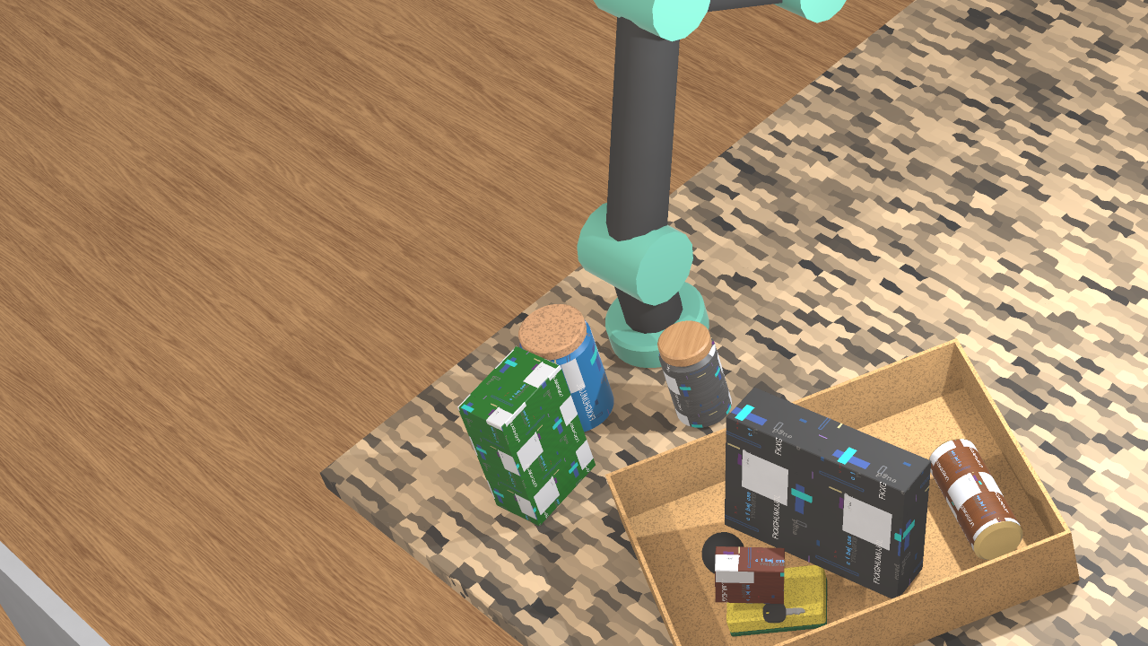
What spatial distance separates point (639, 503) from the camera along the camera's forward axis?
2.941 metres

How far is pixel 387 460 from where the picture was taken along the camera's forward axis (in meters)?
3.102

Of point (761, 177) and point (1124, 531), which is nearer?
point (1124, 531)

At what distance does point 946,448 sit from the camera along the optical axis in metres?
2.841

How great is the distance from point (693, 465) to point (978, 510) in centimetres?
32.0

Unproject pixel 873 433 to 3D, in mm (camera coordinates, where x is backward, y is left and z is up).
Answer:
(-2951, -320, -119)

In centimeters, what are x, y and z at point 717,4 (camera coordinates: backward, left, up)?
(-291.9, -15.2, 33.7)

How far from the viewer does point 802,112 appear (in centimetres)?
334.5

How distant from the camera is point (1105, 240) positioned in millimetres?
3072

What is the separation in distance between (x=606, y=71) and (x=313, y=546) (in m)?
1.054

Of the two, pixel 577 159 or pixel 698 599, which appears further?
pixel 577 159

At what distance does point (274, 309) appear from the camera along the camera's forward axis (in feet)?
14.456

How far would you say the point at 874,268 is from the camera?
3129mm

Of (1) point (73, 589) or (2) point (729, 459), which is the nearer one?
(2) point (729, 459)

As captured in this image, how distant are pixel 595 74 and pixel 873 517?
201.9 centimetres

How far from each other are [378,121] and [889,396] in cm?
190.6

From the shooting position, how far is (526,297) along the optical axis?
4285mm

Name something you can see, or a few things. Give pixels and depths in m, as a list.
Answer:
- jar (693, 374): 2.955 m
